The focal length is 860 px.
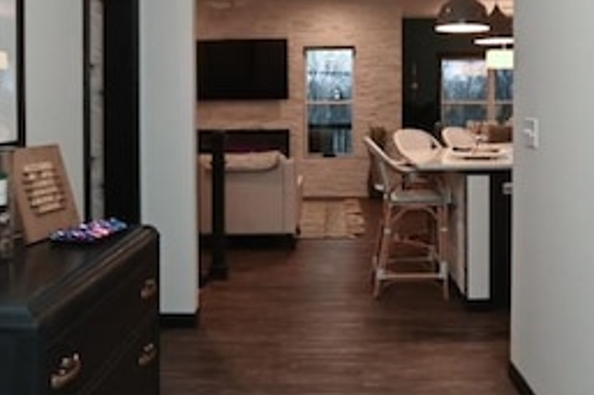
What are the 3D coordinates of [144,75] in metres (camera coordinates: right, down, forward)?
(-0.83, -0.69, 4.90)

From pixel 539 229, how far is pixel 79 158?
195 centimetres

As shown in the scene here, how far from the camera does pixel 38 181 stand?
2801 millimetres

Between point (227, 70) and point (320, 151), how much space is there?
1676 mm

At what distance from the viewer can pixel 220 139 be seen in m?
6.85

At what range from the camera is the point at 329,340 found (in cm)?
481

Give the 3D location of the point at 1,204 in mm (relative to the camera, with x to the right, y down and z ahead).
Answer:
(-747, 13, 2317)

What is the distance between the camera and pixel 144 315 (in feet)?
9.40

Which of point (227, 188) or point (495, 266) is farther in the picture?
point (227, 188)

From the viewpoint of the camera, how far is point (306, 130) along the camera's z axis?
11.9 meters

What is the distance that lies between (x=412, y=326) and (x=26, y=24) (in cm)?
290

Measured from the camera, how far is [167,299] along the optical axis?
5.10m

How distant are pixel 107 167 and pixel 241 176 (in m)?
3.16

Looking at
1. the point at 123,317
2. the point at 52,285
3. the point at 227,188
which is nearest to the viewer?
the point at 52,285

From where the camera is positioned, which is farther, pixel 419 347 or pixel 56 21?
pixel 419 347

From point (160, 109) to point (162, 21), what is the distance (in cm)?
49

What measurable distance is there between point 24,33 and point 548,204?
1987 mm

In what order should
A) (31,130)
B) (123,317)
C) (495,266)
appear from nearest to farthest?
(123,317) < (31,130) < (495,266)

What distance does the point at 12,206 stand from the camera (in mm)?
2606

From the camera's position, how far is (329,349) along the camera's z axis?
4625 millimetres

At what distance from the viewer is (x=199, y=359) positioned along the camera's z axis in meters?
4.48

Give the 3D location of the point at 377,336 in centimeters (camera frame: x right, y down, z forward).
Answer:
(46, 78, 489)

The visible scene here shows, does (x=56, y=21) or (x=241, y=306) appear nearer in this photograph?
(x=56, y=21)
